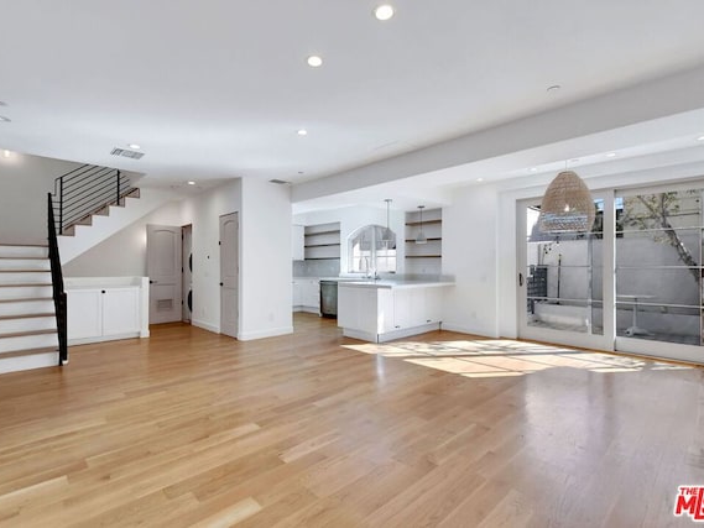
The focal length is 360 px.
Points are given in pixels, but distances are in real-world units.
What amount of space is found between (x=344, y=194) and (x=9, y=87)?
415cm

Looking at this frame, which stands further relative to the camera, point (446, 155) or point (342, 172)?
point (342, 172)

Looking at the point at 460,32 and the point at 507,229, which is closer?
the point at 460,32

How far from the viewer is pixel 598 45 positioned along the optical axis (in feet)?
8.31

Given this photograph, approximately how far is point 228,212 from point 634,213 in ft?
20.9

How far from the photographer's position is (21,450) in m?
2.39

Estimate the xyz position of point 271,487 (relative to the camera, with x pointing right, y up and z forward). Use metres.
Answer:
(-0.46, -1.27, 2.04)

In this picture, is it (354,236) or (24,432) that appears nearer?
(24,432)

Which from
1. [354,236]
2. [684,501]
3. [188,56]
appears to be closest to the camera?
[684,501]

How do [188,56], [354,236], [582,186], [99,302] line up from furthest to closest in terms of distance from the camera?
[354,236]
[99,302]
[582,186]
[188,56]

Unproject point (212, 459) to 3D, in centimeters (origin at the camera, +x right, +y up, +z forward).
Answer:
(-91, -127, 232)

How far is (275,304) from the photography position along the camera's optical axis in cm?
649

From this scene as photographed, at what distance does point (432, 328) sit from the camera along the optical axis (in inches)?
276

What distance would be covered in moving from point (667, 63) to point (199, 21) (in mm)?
3310

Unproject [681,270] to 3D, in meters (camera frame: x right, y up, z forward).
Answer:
(4.40, -0.08, 5.06)

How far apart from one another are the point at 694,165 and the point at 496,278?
9.46 ft

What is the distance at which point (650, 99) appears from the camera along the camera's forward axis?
306 centimetres

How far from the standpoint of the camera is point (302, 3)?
2.05m

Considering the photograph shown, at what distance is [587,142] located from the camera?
3.60m

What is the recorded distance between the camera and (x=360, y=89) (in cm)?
309

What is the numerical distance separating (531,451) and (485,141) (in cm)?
306

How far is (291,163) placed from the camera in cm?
530

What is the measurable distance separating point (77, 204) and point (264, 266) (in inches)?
177
